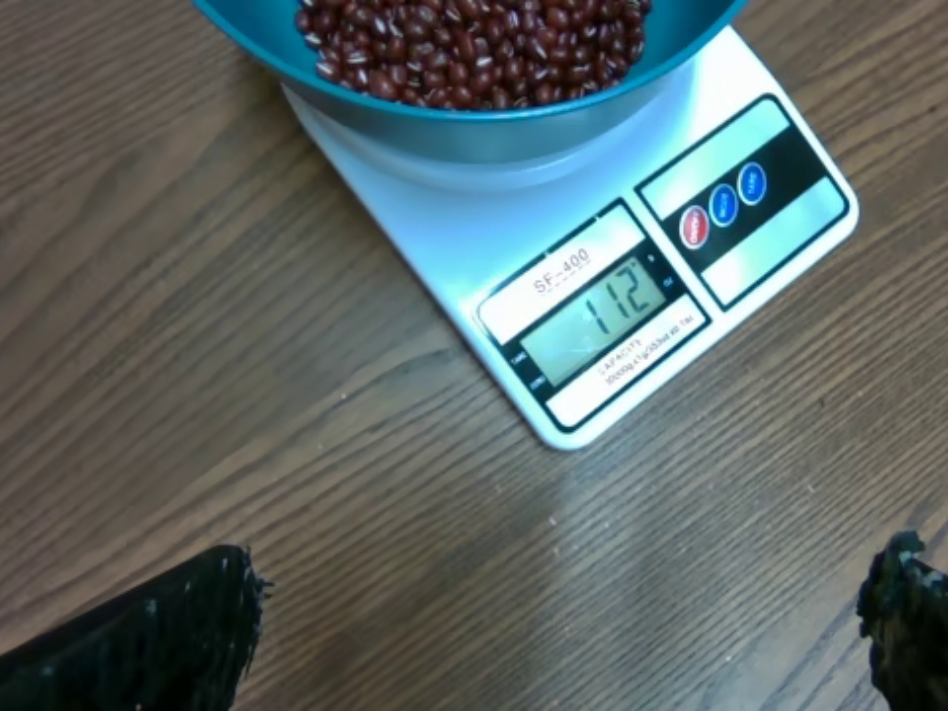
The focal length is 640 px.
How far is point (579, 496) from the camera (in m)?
0.233
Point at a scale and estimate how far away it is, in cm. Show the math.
Position in the image: (601, 253)
Opposite edges: (423, 281), (741, 40)
Size in pixels = √((741 − 423)² + (281 − 40)²) = 399 px
Real size ≈ 15.1 cm
Distance from the camera = focal length × real size ÷ size in pixels = 640 × 15.1 ÷ 399 = 24.2 cm
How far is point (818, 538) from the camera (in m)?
0.239
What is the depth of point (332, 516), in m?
0.223
